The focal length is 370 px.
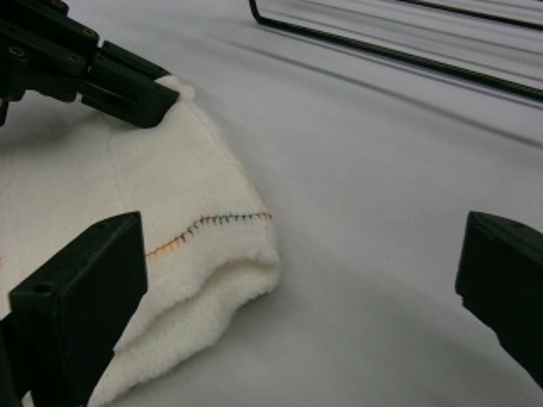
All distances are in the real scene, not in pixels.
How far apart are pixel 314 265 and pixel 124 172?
0.302ft

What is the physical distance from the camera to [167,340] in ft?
0.392

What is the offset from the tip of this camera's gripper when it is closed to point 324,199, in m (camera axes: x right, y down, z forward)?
(0.015, -0.008, 0.043)

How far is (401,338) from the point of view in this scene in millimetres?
120

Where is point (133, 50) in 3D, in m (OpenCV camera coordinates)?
(-0.094, -0.104, 0.247)

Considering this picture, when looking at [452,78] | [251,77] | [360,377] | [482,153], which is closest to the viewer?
[360,377]

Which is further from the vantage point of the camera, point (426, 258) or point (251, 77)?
point (251, 77)

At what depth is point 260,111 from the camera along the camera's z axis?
0.629ft

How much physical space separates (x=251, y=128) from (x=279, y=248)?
7.0cm

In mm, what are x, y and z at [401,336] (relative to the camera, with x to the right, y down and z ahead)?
(42, 43, 120)

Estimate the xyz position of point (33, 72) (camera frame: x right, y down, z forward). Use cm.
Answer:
(-9.2, -5.1, 14.0)

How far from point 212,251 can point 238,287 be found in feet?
0.055

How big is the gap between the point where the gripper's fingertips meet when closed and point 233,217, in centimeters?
3.2

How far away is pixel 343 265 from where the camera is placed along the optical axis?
13.7cm

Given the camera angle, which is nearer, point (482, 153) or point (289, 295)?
point (289, 295)

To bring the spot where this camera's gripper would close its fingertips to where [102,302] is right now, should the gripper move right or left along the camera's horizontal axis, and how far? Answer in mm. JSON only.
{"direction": "left", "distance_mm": 40}

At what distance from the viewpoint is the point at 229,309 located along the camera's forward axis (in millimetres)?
119

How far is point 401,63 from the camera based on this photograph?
7.64 inches

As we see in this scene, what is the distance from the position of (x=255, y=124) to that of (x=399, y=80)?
0.251 ft

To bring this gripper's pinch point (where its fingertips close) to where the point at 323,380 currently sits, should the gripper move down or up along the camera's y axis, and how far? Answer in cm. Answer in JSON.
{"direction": "down", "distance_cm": 5.0}

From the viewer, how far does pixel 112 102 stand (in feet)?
0.550

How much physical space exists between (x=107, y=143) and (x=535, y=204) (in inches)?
7.21

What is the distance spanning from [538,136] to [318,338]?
0.411 feet

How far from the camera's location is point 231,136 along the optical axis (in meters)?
0.185

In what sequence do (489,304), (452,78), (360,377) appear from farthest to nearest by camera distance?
(452,78), (360,377), (489,304)

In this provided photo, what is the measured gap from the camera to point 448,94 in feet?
0.580

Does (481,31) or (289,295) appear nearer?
(289,295)
